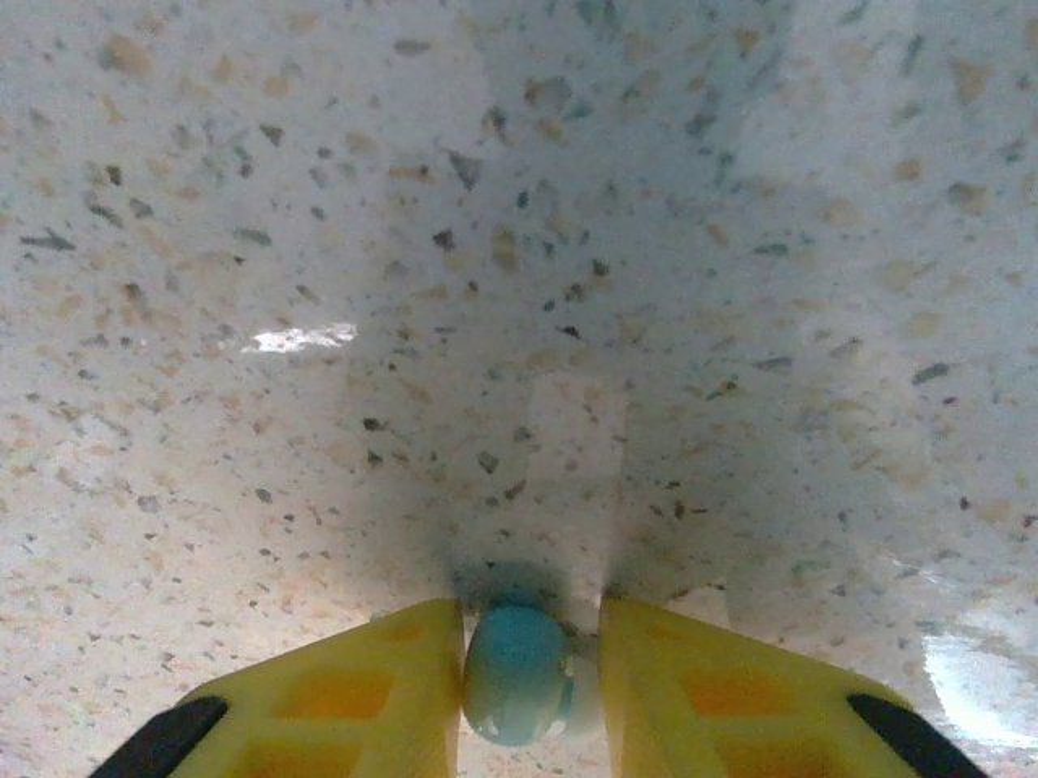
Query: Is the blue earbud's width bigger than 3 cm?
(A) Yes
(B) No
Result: B
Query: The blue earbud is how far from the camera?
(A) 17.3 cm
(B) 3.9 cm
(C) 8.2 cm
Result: C
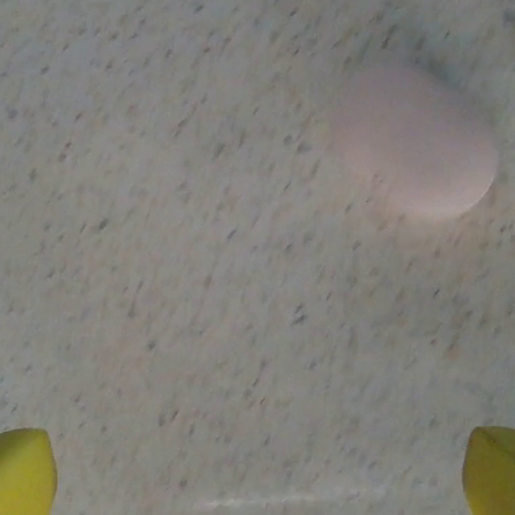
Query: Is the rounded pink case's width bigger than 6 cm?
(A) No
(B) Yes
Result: A
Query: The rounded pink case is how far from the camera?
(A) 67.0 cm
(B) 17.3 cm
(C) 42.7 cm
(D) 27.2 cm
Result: B
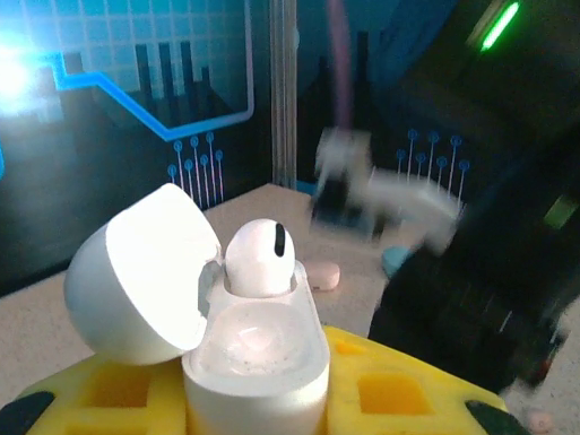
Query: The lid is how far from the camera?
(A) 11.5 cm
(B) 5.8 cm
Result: B
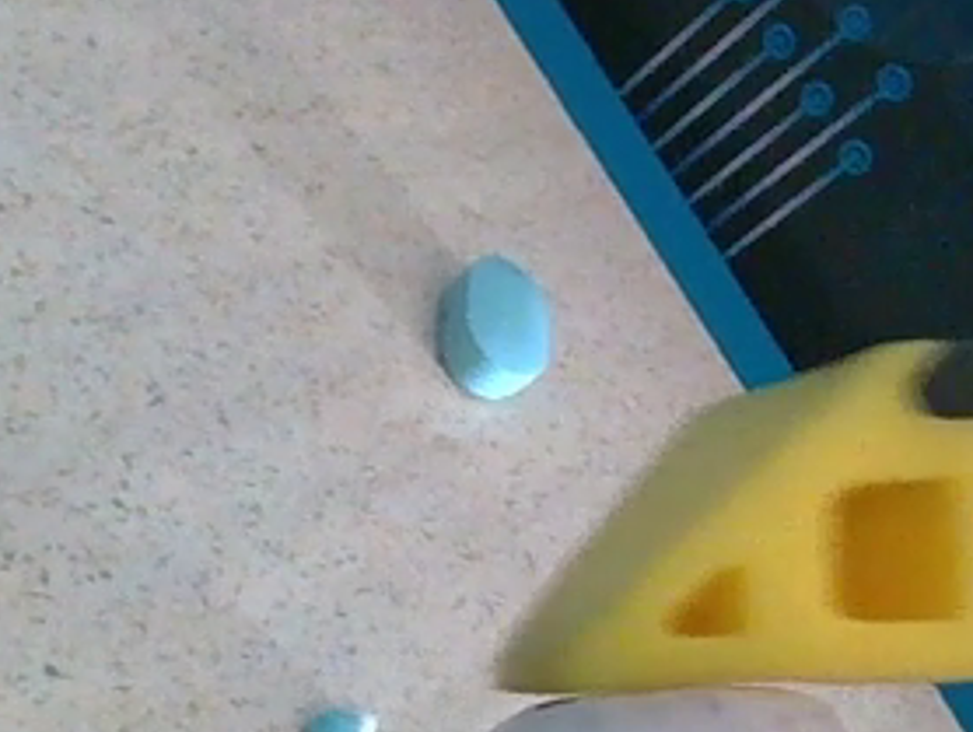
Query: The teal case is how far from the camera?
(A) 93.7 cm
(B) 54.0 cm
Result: B
